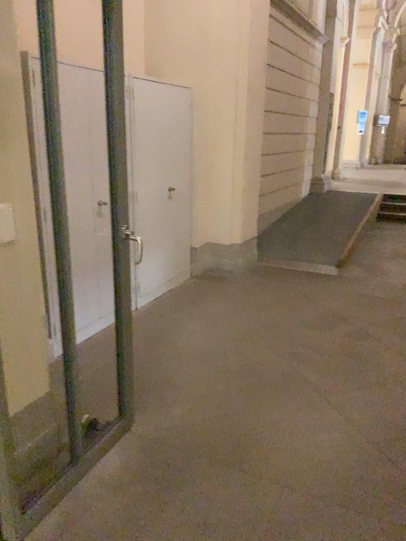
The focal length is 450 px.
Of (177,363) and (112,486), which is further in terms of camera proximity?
(177,363)

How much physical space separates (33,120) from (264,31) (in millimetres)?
3514

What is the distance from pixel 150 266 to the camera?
13.2 feet

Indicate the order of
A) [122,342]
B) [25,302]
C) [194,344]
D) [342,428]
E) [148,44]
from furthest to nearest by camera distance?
[148,44] > [194,344] > [342,428] > [122,342] > [25,302]

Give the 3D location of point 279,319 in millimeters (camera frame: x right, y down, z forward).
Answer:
(630, 420, 3787)

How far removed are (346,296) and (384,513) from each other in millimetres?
2666

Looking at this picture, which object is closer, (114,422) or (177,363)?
(114,422)

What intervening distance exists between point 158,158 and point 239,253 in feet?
4.97

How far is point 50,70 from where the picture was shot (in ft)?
4.98

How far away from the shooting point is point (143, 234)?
3.82 m

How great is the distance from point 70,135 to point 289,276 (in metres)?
3.54

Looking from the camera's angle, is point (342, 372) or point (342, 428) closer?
point (342, 428)

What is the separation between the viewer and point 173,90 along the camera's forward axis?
157 inches

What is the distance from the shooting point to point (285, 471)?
6.82ft

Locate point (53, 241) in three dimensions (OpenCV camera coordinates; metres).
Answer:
(-0.57, -0.11, 1.71)

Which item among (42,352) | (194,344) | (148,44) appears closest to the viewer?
(42,352)

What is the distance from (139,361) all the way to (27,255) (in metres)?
1.40

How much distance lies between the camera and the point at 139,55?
4.34 metres

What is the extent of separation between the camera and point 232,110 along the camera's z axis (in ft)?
14.8

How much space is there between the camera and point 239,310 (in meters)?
3.94

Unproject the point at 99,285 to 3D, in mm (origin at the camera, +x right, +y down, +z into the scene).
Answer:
(-464, 73, 2012)

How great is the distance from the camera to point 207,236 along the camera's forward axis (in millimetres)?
4922

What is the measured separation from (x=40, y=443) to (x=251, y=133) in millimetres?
3610
